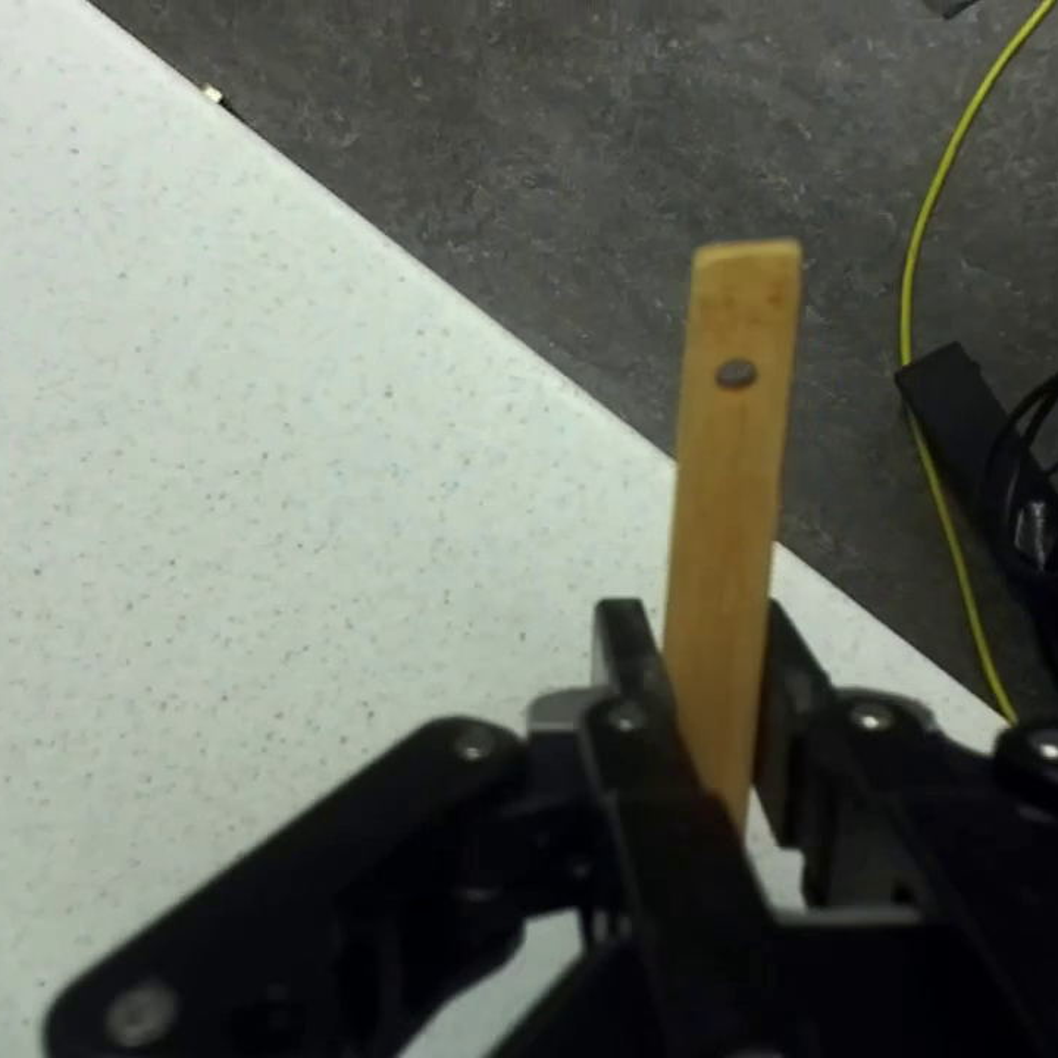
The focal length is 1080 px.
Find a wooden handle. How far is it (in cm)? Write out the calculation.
Position in the image: (744, 296)
Endpoints: (674, 524), (774, 534)
Size in the image = √((774 − 674)² + (534 − 524)²) = 100 px
Real size ≈ 1.3 cm
Depth = focal length × real size / size in the image = 1080 × 1.3 / 100 = 14.0 cm
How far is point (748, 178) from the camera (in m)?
1.13
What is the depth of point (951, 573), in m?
1.02
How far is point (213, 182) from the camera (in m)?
0.34
